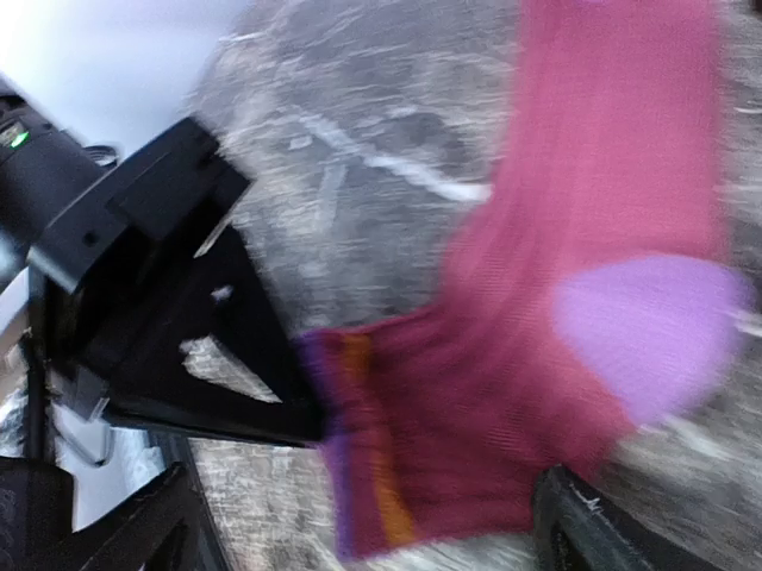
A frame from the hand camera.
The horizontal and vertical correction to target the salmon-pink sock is 5.6 cm to the right and 3.4 cm up.
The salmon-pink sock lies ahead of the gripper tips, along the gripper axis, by 2.5 cm.
